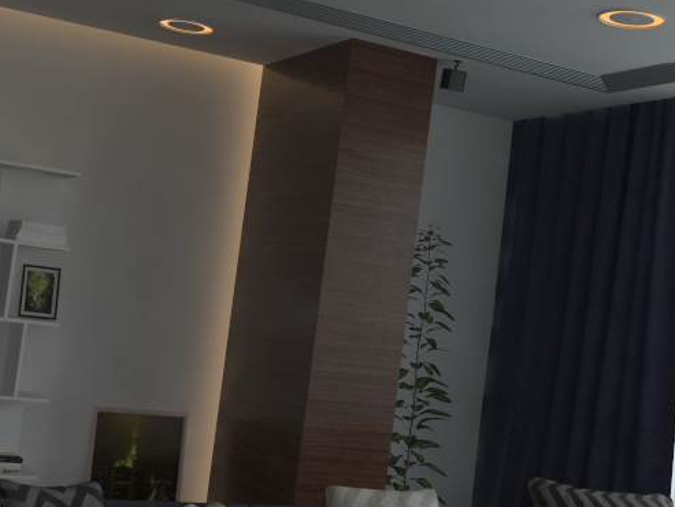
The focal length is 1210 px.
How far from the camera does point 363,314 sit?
5.52 meters

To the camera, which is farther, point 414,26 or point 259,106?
point 259,106

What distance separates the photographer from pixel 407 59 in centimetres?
560

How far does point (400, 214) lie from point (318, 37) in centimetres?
90

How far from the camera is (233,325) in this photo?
6.30 metres

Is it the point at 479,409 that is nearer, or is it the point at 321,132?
the point at 321,132

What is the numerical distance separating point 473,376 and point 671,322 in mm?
1563

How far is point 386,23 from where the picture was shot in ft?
16.8

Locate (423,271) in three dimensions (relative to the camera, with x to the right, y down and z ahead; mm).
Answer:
(492, 105, 6861)

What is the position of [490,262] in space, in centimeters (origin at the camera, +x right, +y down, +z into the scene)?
(90, 5, 706)

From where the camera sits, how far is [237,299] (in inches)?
248

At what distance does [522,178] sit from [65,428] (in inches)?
113

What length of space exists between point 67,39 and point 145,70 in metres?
0.42

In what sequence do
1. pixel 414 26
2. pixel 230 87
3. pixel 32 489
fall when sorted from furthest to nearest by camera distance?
1. pixel 230 87
2. pixel 414 26
3. pixel 32 489

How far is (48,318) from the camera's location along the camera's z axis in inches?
236

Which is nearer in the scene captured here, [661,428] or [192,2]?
[192,2]

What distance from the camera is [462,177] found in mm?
6969

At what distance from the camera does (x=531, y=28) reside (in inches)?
192

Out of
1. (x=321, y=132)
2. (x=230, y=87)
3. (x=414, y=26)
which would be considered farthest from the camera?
(x=230, y=87)

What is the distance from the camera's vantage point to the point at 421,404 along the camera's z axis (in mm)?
6369

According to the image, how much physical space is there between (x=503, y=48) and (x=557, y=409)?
206 centimetres

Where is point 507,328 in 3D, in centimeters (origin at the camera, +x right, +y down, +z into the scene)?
(97, 43, 690)

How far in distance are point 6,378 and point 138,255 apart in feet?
2.95
